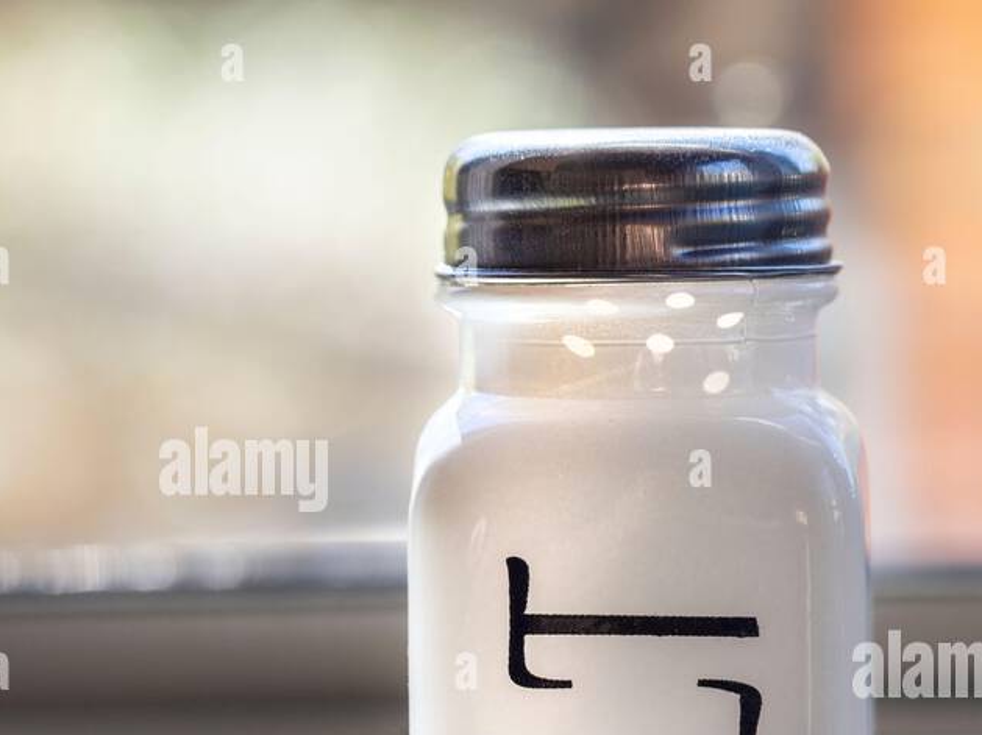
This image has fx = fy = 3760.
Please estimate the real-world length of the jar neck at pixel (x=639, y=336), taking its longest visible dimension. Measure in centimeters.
3.6
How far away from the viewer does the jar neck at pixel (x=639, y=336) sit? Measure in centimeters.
37.7
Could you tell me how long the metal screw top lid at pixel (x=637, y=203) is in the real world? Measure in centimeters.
3.7
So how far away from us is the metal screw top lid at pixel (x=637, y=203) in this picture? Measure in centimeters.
36.5
